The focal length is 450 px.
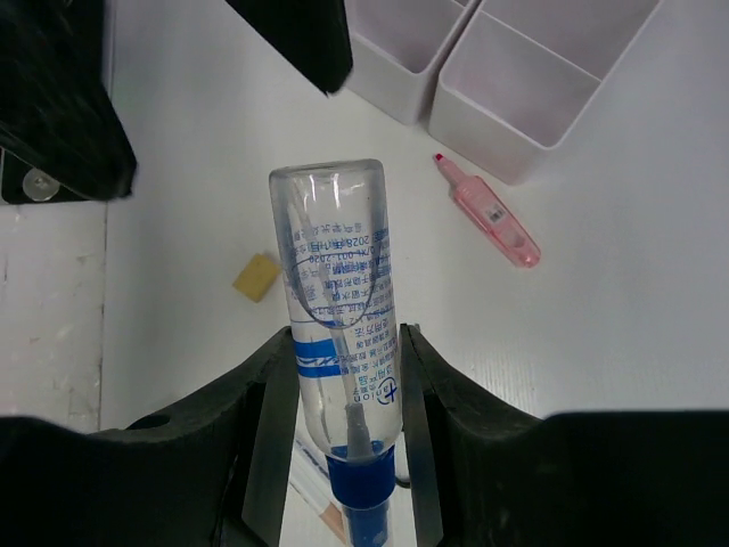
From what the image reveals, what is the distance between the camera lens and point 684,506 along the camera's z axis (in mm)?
30

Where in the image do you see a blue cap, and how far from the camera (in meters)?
(362, 481), 0.137 meters

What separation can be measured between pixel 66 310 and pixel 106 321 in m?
0.03

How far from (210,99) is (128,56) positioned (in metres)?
0.09

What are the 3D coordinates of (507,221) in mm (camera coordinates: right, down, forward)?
(108, -42, 347)

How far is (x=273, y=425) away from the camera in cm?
9.9

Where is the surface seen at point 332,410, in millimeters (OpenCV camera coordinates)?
(-10, 38, 128)

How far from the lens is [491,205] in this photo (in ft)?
1.14

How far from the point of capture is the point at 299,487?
31.8 centimetres

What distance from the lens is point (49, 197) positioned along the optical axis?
1.175ft

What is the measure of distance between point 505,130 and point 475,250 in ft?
0.30

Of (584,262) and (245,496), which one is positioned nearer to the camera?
(245,496)

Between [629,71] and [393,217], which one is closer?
[393,217]

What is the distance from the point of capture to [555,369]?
1.109 ft

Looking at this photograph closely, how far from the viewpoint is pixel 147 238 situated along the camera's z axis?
35.5 centimetres

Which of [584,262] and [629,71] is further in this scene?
[629,71]

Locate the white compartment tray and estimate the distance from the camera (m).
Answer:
(501,68), 0.322 m

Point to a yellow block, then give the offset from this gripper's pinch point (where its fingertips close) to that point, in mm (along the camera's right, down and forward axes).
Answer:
(257, 277), offset (-76, -19, 188)

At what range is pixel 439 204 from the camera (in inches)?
14.22

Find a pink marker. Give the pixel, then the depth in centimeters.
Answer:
(490,213), 34.7 centimeters

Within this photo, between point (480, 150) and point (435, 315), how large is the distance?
0.429 ft
